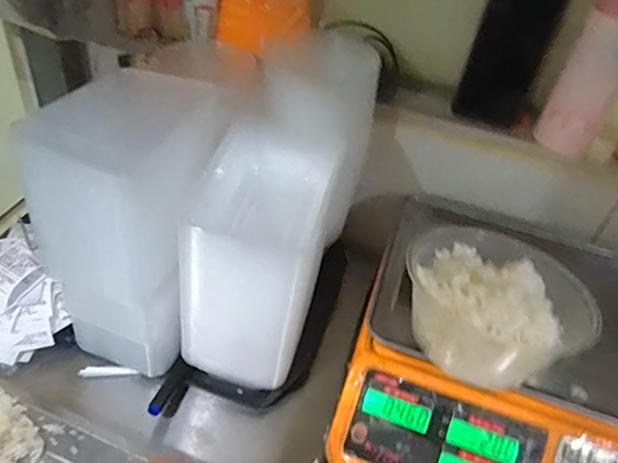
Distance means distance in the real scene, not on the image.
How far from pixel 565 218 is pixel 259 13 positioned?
44.7 centimetres

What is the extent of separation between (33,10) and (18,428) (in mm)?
432

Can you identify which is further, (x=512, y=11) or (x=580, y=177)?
(x=580, y=177)

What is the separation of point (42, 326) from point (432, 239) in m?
0.43

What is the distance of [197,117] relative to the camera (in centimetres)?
49.9

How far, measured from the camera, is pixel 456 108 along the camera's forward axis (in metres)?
0.64

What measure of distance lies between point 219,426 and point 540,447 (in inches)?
12.75

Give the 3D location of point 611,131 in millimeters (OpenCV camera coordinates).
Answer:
(340, -112, 607)

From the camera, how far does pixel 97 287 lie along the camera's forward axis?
499 mm

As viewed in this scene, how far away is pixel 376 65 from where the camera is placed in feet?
1.78

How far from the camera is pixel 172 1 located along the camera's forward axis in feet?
2.19

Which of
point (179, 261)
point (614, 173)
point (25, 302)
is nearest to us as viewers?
point (179, 261)

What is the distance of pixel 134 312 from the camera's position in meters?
0.52

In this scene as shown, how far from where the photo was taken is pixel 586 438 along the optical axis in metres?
0.50

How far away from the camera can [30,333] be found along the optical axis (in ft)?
1.88

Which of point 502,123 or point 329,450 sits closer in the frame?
point 329,450

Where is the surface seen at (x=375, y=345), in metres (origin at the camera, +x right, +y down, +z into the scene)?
(0.067, 0.115, 0.539)

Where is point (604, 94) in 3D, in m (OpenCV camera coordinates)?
(0.305, -0.142, 0.557)

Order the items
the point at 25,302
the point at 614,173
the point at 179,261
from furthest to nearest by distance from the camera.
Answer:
the point at 614,173 → the point at 25,302 → the point at 179,261

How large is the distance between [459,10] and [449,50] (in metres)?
0.05

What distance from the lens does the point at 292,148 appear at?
542mm

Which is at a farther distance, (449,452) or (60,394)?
(60,394)

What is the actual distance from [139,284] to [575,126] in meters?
0.48
